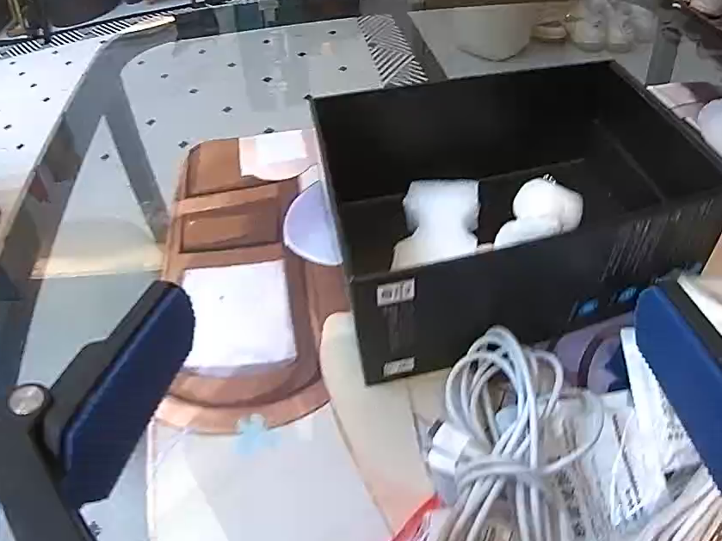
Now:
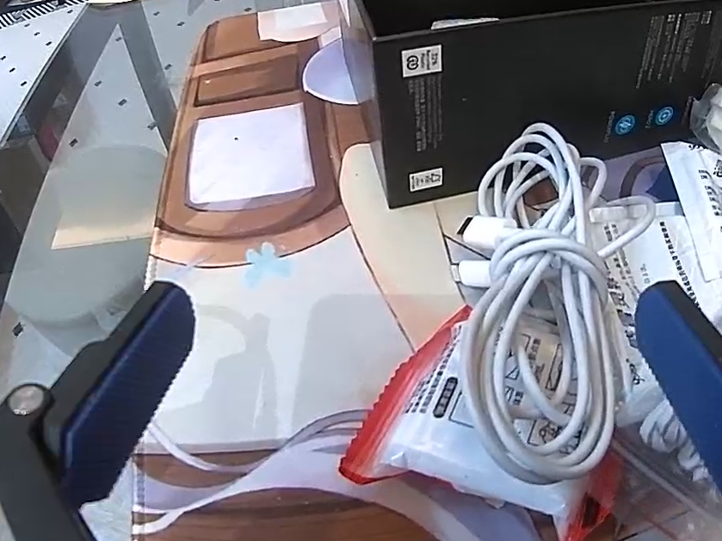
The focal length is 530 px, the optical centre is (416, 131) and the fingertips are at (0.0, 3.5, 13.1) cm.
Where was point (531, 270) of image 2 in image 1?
[489, 490]
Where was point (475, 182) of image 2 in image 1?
[444, 366]
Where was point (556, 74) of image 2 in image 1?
[523, 279]
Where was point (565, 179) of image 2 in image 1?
[524, 395]
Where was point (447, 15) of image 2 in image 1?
[424, 176]
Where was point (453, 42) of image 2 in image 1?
[425, 276]
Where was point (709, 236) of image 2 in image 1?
[655, 432]
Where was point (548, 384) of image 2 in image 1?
out of view
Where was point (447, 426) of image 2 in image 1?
out of view
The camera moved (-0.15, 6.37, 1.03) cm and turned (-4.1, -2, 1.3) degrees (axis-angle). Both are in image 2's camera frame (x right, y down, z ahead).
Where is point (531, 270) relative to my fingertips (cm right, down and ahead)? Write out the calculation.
In image 1: (489, 490)
Lens distortion: too large to triangulate
Depth ≈ 13.0 cm
Right of the camera ≈ 3.0 cm
Down from the camera ≈ 3.6 cm
Offset = (right, down, depth) − fingertips = (3.0, 3.6, 13.0) − (0.0, 3.5, 13.1) = (3.0, 0.1, -0.1) cm
Between the fingers? maybe
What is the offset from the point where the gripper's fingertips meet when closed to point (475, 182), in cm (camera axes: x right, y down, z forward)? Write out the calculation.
In image 1: (444, 366)
Lens distortion: too large to triangulate
Depth ≈ 20.7 cm
Right of the camera = (x − centre x) × depth / focal length = (475 − 416) × 20.7 / 530 = 2.3 cm
Down from the camera = (y − centre y) × depth / focal length = (182 − 131) × 20.7 / 530 = 2.0 cm
Offset = (right, down, depth) − fingertips = (2.3, 2.0, 20.7) − (0.0, 3.5, 13.1) = (2.3, -1.5, 7.6) cm
Between the fingers? no
